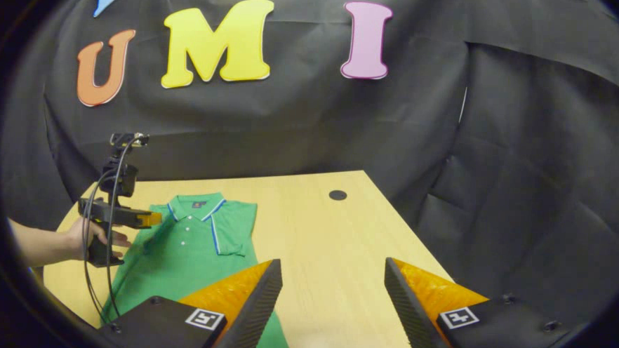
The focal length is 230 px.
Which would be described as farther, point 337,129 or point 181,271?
point 337,129

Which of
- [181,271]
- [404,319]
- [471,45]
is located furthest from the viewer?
[471,45]

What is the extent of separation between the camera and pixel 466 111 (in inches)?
26.42

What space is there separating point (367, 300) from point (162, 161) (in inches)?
29.86

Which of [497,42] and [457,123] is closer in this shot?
[497,42]

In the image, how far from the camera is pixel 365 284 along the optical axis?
37.1 cm

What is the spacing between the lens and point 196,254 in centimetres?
42.6

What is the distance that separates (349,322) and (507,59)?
37.53 inches

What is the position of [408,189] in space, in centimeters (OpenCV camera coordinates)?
(41.0, 7.8, 87.2)

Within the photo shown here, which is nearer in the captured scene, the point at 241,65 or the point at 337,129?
the point at 241,65

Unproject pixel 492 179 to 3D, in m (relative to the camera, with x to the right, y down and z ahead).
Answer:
(0.658, 0.030, 0.622)

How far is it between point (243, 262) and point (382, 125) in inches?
24.99

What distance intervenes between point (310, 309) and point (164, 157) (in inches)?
26.78

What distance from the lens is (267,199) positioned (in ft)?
2.111

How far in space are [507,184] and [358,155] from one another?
0.575m

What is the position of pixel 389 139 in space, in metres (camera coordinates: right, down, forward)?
(0.285, -0.140, 0.760)

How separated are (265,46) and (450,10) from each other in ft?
2.317

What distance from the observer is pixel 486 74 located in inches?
21.38

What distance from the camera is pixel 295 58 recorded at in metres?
0.585

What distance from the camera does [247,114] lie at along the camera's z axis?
2.125 ft

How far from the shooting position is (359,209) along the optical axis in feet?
1.971

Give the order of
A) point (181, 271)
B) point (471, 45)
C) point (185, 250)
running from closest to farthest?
point (181, 271), point (185, 250), point (471, 45)

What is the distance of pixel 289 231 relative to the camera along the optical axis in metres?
0.518
